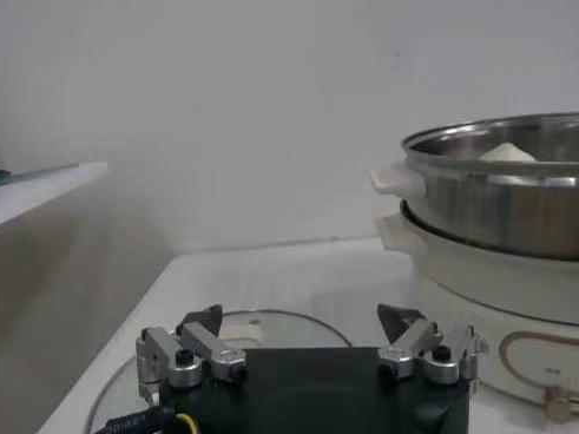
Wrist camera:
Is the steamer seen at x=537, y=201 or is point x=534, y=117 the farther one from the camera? point x=534, y=117
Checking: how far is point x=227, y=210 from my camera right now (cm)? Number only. 74.5
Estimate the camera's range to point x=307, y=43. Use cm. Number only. 64.7
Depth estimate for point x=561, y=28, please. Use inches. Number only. 24.7
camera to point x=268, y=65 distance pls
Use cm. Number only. 66.0
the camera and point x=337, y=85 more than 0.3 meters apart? Yes
